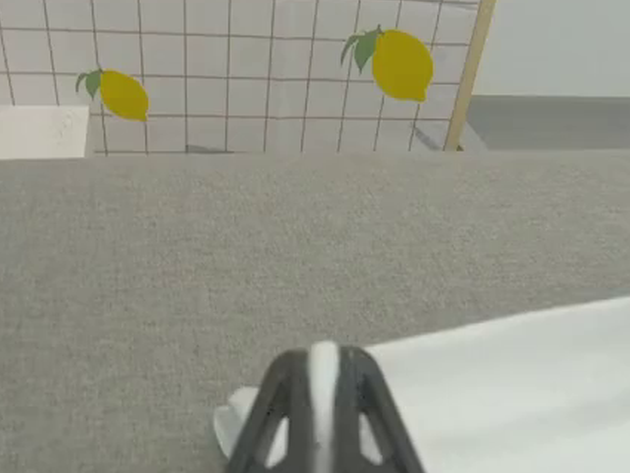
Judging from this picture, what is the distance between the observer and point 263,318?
298mm

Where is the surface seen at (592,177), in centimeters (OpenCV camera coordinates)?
(16.2, -3.4, 43.8)

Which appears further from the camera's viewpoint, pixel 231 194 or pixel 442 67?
pixel 442 67

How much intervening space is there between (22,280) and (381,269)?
0.156 m

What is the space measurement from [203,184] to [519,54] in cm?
88.0

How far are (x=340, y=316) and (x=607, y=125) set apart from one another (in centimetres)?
110.0

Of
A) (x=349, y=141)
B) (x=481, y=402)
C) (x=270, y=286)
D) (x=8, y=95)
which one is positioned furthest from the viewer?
(x=349, y=141)

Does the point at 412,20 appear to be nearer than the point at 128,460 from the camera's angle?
No

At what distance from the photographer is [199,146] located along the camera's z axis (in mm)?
951

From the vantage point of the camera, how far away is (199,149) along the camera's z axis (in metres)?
0.954

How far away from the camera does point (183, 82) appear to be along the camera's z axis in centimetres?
89.7

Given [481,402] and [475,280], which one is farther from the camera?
[475,280]

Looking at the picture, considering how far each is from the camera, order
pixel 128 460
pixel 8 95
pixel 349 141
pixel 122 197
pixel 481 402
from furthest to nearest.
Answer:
1. pixel 349 141
2. pixel 8 95
3. pixel 122 197
4. pixel 128 460
5. pixel 481 402

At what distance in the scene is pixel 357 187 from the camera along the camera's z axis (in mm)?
397

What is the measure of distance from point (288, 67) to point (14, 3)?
31.4cm

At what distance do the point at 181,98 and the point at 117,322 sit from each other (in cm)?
66.1

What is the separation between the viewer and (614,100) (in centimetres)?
123.9

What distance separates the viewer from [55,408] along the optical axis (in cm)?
24.8

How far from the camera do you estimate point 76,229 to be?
340 mm

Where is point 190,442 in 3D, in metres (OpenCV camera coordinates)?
(-0.043, 0.070, 0.242)

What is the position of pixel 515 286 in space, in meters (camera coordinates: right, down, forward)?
(0.090, 0.023, 0.333)

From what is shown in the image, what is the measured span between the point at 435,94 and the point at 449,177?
0.578 metres

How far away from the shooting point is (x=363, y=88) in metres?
0.947
